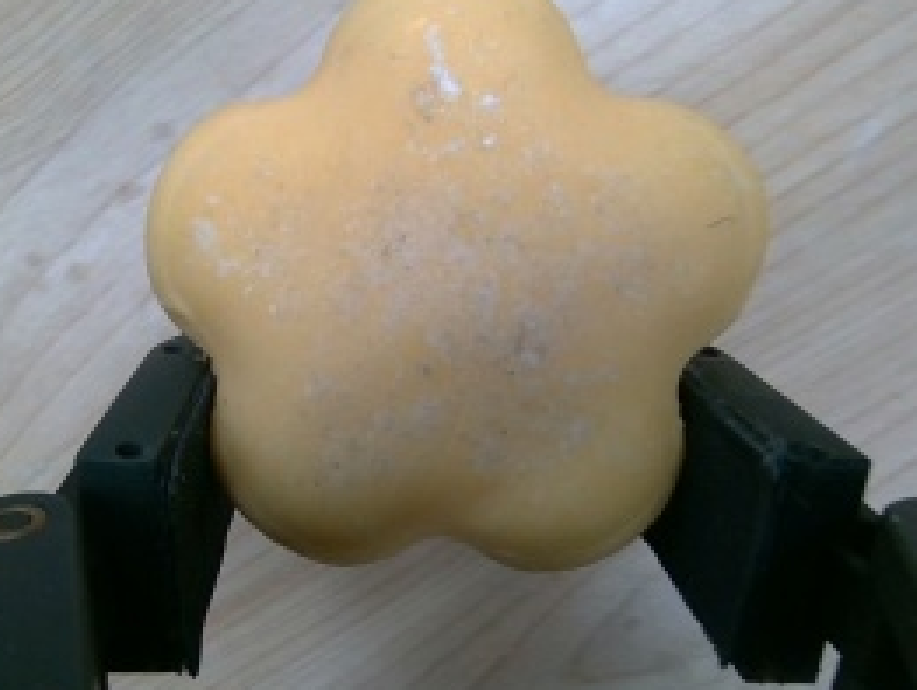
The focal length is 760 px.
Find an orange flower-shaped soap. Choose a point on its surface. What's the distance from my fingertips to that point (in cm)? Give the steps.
Where the fingertips would meet: pixel (421, 388), depth ≈ 11.2 cm
Orange flower-shaped soap: pixel (460, 232), depth ≈ 7.5 cm
Ahead = object depth − fingertip depth = 7.5 − 11.2 = -3.7 cm
Right of the fingertips ≈ 0.1 cm
Down from the fingertips ≈ -1.6 cm
Straight-line distance = √(ahead² + right² + down²) = √((-3.7)² + 0.1² + (-1.6)²) = 4.0 cm
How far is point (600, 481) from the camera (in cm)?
8.0
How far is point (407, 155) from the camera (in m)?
0.076
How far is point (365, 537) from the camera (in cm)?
8.1
